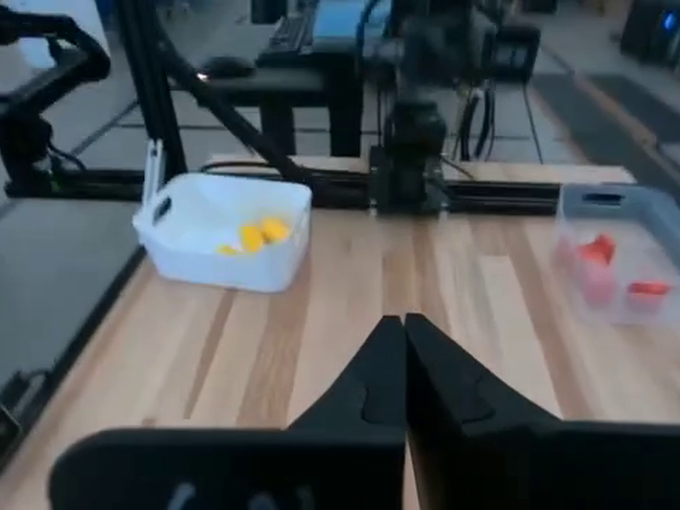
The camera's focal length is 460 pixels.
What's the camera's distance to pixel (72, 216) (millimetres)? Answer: 2319
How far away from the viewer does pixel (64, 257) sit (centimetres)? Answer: 205.1
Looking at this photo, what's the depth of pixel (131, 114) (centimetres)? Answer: 330.5
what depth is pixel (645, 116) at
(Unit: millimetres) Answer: 3488
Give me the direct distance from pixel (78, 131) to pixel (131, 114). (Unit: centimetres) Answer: 38.6
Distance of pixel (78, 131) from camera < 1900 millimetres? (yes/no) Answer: no
